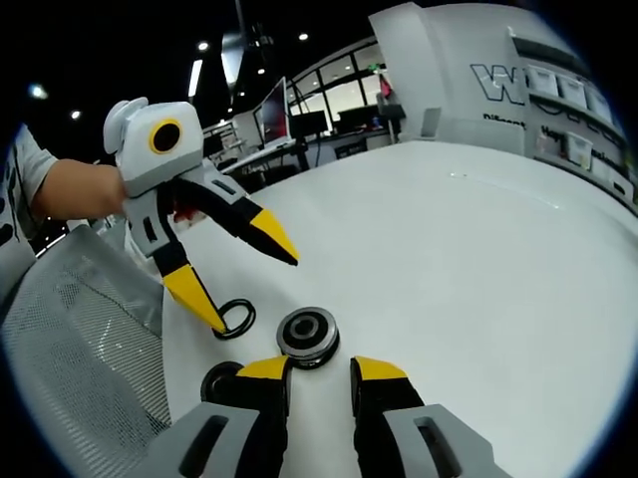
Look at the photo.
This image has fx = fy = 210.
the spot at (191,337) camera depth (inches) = 6.6
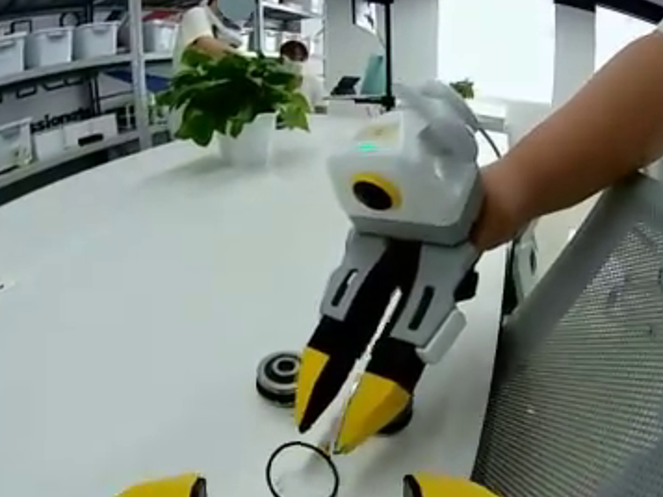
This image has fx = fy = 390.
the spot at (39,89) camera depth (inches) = 77.9
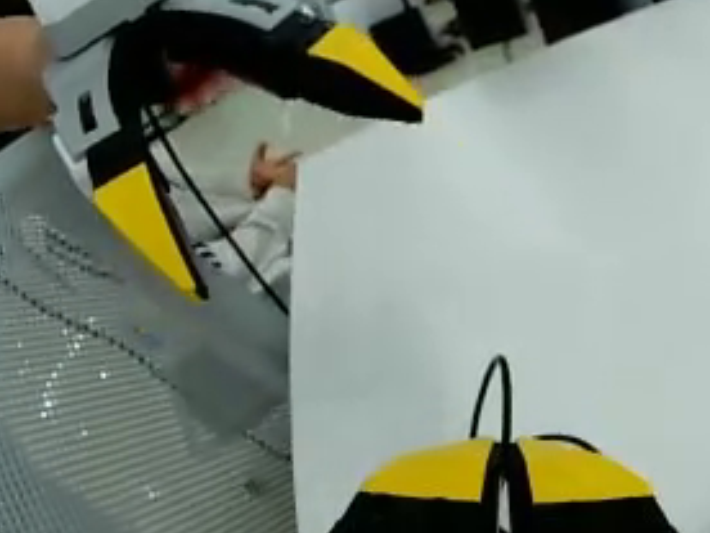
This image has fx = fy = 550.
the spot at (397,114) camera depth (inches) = 6.9
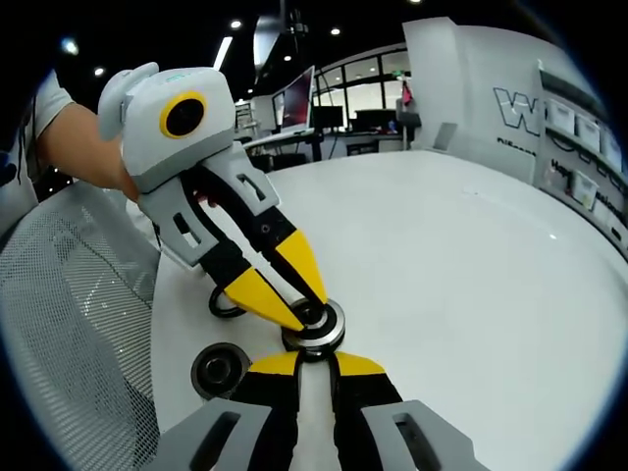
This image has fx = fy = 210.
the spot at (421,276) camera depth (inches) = 6.8
